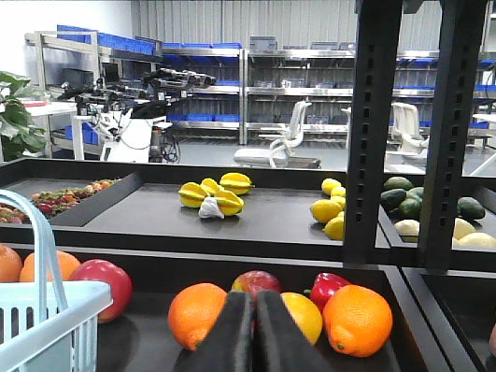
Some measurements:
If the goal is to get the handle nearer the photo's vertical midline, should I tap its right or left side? left
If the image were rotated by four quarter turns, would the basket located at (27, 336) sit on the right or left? left
